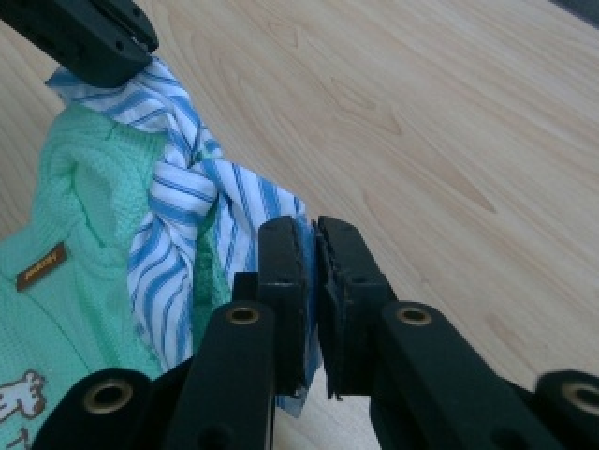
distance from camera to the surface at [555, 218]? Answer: Approx. 9.4 inches
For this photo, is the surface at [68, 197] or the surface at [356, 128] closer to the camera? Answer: The surface at [68, 197]
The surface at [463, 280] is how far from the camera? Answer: Approx. 8.6 inches
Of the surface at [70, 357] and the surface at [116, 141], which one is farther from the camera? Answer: The surface at [70, 357]
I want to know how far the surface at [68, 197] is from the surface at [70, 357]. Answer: Approx. 3.0 inches
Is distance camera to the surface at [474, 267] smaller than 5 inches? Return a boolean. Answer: False
